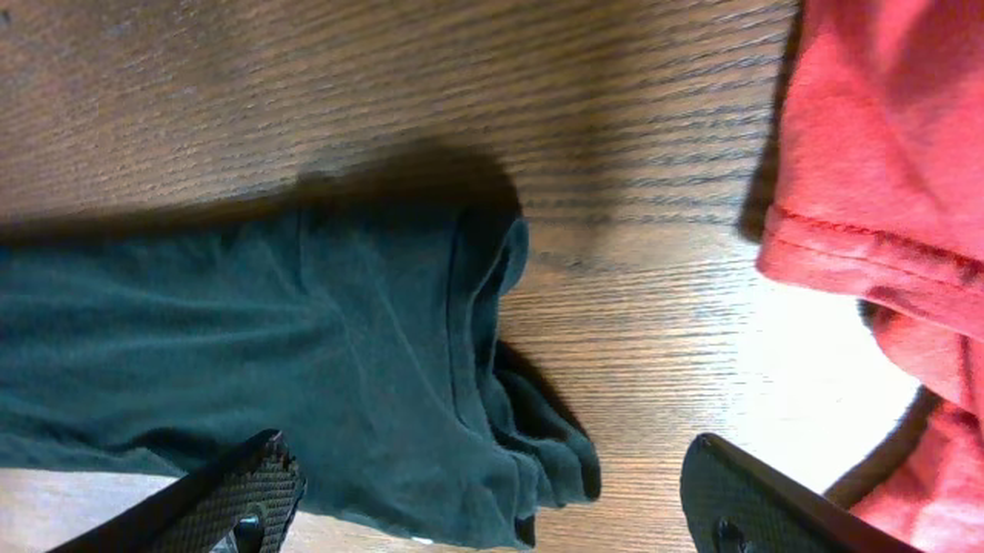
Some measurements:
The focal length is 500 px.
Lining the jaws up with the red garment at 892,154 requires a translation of seventy-four millimetres to the right and fifty-four millimetres up.
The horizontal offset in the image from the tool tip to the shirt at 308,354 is sixty-one millimetres to the left.
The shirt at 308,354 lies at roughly one hundred sixty-nine millimetres from the camera.
